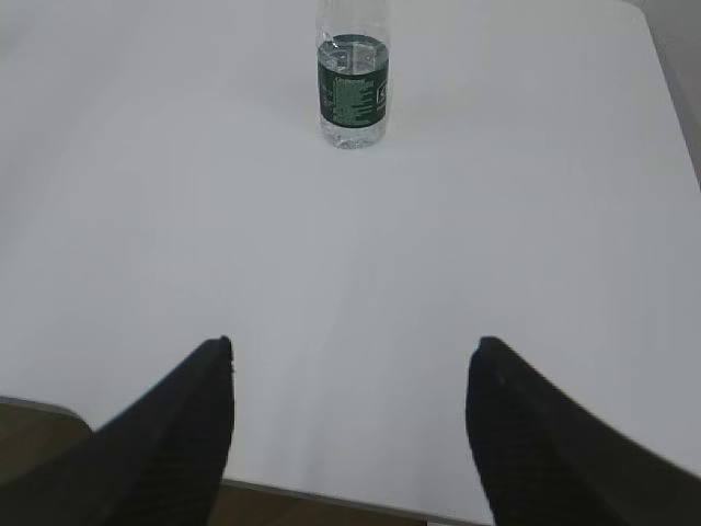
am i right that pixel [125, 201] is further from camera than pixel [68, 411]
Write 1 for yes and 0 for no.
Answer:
1
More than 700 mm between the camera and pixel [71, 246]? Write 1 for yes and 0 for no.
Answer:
0
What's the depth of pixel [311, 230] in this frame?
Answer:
431 mm
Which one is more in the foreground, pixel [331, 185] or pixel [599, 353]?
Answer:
pixel [599, 353]
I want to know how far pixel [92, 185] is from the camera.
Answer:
456 mm
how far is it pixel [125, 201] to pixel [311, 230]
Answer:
158 mm
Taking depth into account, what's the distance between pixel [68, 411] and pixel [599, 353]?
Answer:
349 mm
